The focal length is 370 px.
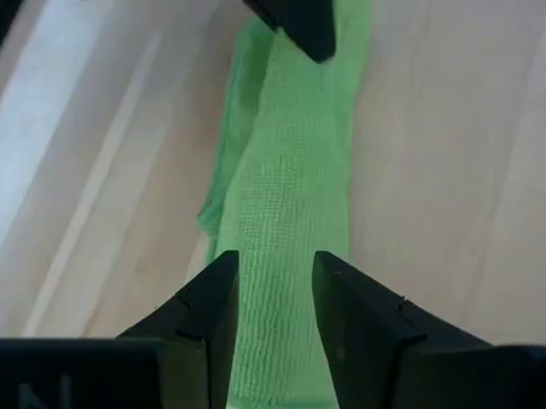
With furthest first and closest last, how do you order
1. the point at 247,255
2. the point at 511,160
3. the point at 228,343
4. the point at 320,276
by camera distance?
the point at 511,160, the point at 247,255, the point at 320,276, the point at 228,343

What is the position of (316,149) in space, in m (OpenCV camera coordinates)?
(0.020, -0.026, 0.177)

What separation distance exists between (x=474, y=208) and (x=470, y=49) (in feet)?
0.290

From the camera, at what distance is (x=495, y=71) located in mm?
199

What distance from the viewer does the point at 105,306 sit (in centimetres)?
21.4

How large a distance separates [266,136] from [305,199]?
1.39 inches

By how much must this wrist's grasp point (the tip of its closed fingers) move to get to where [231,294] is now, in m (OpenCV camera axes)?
(-0.011, 0.000, -0.029)

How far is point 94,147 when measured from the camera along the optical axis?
0.246 meters

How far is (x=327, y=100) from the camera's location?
186 millimetres

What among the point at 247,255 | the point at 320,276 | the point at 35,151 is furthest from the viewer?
the point at 35,151

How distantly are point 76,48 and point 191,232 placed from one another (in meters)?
0.185

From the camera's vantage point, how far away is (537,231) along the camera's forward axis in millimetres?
175

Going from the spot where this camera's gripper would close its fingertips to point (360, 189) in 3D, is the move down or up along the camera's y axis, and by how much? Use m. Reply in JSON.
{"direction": "up", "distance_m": 0.028}

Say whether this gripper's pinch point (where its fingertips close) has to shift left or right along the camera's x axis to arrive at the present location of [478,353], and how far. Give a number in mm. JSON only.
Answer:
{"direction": "right", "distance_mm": 22}

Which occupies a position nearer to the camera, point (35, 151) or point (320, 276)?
point (320, 276)

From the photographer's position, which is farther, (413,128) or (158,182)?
(158,182)

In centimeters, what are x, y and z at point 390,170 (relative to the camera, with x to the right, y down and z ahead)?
(6.1, -1.7, 19.7)

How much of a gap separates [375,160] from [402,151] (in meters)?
0.014

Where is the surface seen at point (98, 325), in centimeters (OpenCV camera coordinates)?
(-10.4, 7.2, 21.1)

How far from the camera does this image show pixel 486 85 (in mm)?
198

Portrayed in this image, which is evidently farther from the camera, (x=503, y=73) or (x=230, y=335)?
(x=503, y=73)

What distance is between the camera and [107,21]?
0.276m

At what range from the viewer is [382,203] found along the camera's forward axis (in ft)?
0.635

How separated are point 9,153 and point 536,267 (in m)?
0.336

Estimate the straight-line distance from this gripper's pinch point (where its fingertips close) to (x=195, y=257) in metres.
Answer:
0.110

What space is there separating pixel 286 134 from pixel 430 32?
11.1 cm

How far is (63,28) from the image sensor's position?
0.937 ft
